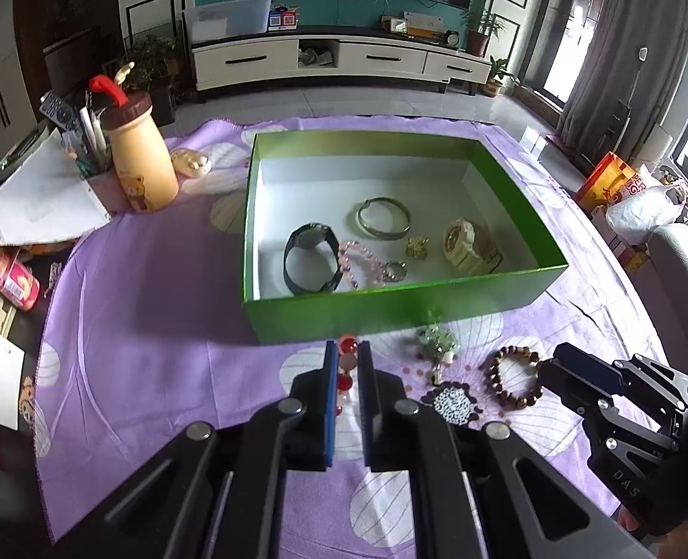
more distant: point [525, 340] or point [351, 457] ... point [525, 340]
point [516, 156] to point [351, 457] dist ... 57.0 centimetres
distance from point [525, 340] to point [193, 267] ... 33.9 centimetres
distant one of point [476, 422], point [193, 267] ... point [193, 267]
less depth (point [184, 240] vs point [534, 168]) ... point [184, 240]
point [516, 156] distance from lens ... 46.9 centimetres
